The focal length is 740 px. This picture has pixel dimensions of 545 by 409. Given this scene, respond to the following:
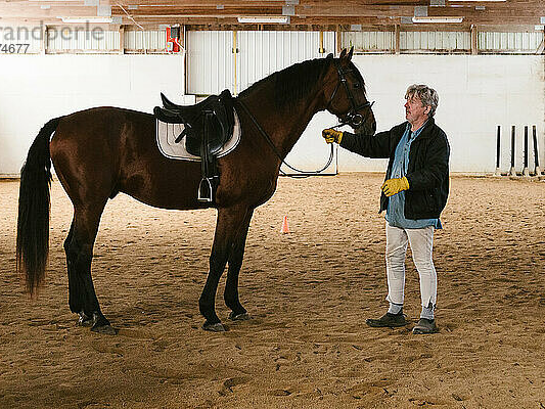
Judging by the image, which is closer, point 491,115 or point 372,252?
point 372,252

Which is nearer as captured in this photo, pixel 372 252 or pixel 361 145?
pixel 361 145

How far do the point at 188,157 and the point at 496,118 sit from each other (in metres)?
19.1

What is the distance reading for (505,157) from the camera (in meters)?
22.2

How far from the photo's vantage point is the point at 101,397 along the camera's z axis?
132 inches

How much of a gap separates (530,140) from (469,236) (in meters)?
14.4

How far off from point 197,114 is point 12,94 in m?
18.2

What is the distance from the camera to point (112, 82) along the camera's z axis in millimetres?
21497

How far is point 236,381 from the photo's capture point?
11.7ft

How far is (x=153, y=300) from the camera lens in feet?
17.9

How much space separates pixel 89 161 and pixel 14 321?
1.18m

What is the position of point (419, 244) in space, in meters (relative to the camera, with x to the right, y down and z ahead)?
(0.88, 0.24, 4.42)

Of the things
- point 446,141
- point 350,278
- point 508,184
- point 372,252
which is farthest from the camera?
point 508,184

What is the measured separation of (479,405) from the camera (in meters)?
3.27

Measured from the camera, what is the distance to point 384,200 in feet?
15.1

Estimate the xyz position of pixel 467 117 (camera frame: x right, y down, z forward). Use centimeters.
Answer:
(586, -262, 2218)

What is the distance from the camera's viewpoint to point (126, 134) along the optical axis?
4628 mm

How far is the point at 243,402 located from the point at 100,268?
3787mm

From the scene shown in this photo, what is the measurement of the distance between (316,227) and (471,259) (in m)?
2.86

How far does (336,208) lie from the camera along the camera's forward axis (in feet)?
40.5

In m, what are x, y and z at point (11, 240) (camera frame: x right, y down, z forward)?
(-3.03, 0.42, 8.53)

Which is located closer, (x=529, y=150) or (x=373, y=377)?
(x=373, y=377)

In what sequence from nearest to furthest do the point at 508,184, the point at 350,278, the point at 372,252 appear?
the point at 350,278 → the point at 372,252 → the point at 508,184
